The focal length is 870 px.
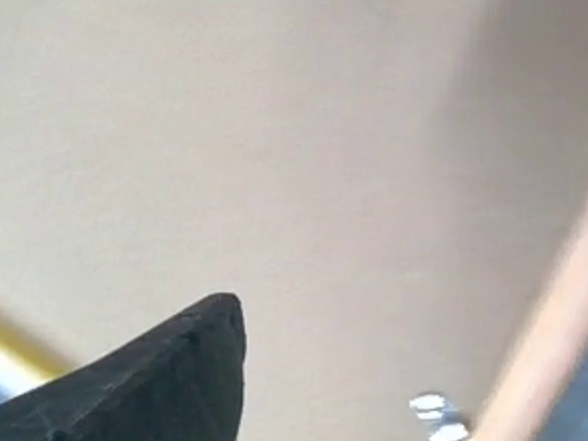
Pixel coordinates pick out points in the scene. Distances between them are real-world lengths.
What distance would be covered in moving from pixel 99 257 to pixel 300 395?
7.6 centimetres

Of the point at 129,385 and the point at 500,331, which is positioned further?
the point at 500,331

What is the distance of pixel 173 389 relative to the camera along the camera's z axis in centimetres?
12.0

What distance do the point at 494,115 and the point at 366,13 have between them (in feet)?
0.124

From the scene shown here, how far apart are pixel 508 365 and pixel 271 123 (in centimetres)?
8.6

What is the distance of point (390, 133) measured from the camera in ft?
0.689

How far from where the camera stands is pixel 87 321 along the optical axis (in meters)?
0.303

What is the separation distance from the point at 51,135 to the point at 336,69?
10.2 cm

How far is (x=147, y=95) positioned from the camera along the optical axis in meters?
0.247

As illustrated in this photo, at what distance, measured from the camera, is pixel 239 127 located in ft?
0.769

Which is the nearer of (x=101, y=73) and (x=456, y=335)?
(x=456, y=335)

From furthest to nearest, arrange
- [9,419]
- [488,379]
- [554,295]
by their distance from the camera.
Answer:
[488,379]
[554,295]
[9,419]

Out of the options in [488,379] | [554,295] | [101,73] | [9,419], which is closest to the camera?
[9,419]

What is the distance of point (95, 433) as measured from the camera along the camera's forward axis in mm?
97

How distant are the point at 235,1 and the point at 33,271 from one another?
13.3 centimetres

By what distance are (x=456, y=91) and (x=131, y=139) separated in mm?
102

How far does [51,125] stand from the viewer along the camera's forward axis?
0.273 meters

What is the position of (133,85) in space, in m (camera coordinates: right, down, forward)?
(-0.042, -0.037, 0.249)

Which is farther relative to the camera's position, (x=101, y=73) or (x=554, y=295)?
(x=101, y=73)

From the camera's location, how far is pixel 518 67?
185 mm

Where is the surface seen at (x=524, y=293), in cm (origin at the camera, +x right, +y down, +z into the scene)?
(5.7, 1.8, 20.8)

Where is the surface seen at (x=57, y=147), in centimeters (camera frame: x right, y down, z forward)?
(-6.7, -2.2, 27.6)

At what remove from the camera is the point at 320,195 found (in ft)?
0.752
